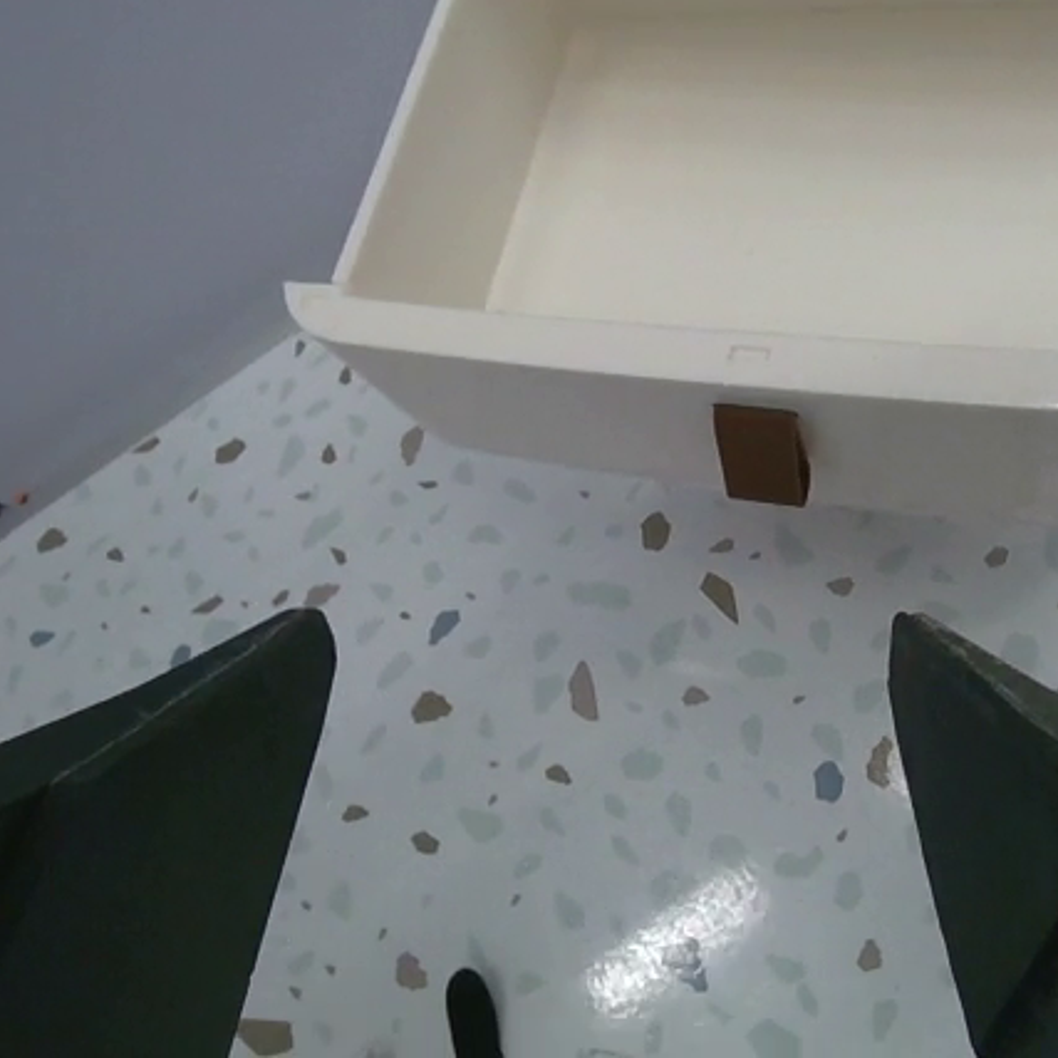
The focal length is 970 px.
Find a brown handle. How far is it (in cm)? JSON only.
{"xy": [761, 452], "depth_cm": 23.7}
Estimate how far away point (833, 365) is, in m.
0.21
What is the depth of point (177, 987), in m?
0.10
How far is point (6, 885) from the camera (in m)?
0.07
